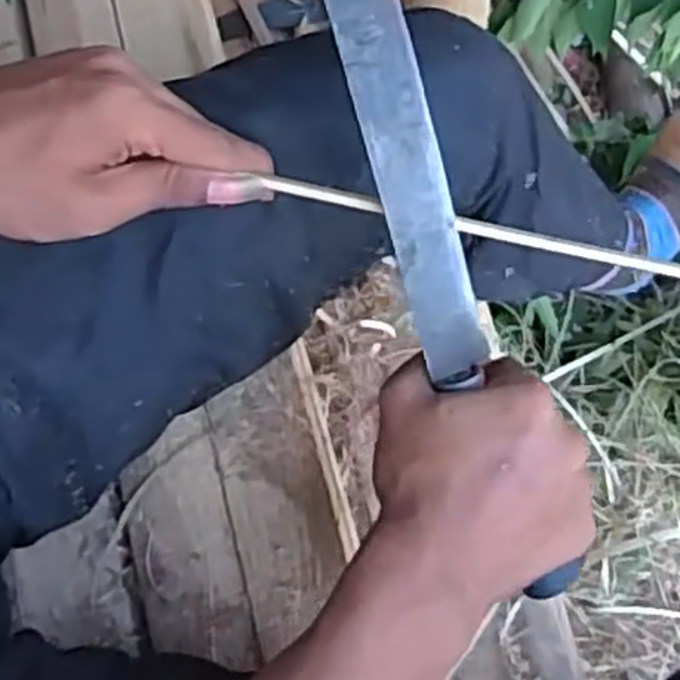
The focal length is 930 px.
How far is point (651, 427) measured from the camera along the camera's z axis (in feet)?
3.51

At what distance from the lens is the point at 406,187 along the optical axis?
0.36 m

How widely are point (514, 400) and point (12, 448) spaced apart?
0.689ft

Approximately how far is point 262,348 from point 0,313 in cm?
11.6

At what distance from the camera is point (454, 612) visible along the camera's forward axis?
368 mm

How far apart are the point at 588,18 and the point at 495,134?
1.354 ft

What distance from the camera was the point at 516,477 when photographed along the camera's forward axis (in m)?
0.38

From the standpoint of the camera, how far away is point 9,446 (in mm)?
412

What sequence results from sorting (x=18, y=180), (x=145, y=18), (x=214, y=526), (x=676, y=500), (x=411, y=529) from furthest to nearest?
(x=676, y=500)
(x=145, y=18)
(x=214, y=526)
(x=411, y=529)
(x=18, y=180)

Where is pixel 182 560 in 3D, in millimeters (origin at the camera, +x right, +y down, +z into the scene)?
(-74, 104, 472)

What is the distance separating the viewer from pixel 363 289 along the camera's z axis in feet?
1.88

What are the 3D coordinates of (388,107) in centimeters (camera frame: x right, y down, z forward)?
(1.9, -8.9, 35.1)

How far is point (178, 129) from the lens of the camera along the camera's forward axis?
0.36 m

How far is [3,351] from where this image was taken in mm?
401

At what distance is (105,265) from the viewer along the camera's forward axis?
16.14 inches

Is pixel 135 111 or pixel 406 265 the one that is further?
pixel 406 265

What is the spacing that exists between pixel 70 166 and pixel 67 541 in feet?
0.74

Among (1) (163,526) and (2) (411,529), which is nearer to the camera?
(2) (411,529)

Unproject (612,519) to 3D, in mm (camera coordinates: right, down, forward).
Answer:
(313, 203, 1076)

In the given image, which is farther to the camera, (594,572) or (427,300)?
(594,572)

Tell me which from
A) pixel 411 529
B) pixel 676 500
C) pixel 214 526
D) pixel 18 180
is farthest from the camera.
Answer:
pixel 676 500

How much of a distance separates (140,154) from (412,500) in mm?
172

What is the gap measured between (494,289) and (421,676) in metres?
0.28
